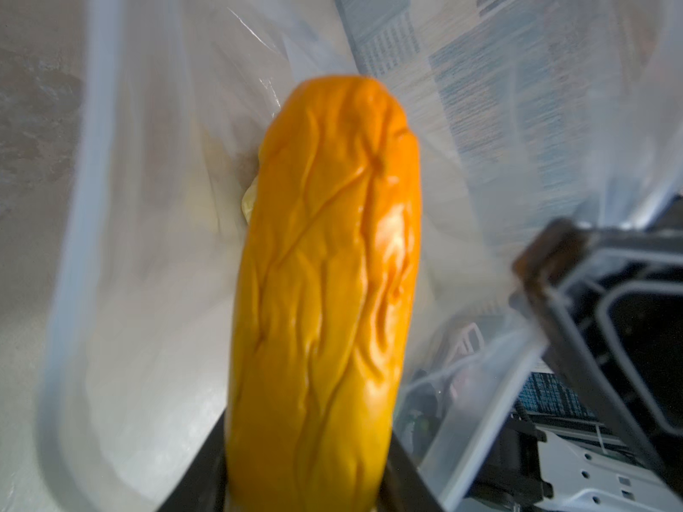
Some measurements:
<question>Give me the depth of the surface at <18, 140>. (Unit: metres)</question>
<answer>0.141 metres.</answer>
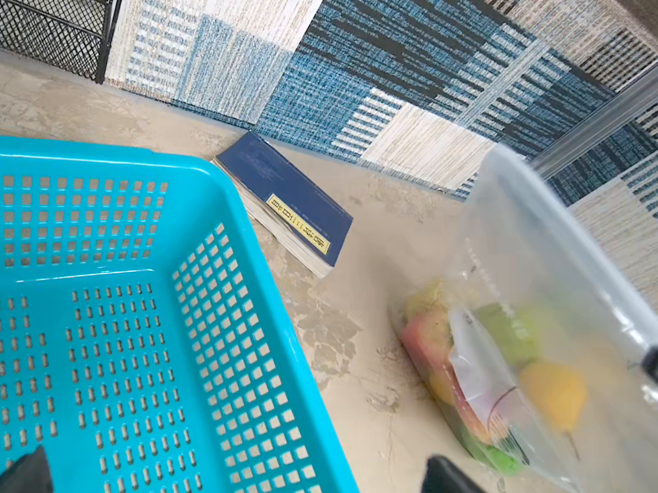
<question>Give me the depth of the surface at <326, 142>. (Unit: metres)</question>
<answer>0.663 metres.</answer>
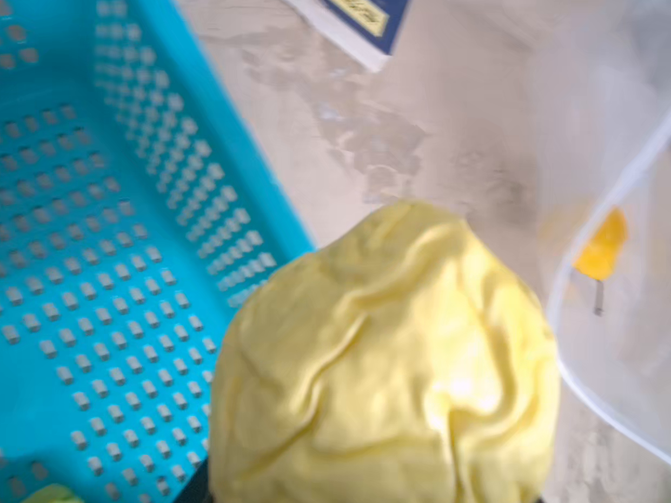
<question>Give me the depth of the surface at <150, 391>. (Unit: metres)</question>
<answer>0.218 metres.</answer>
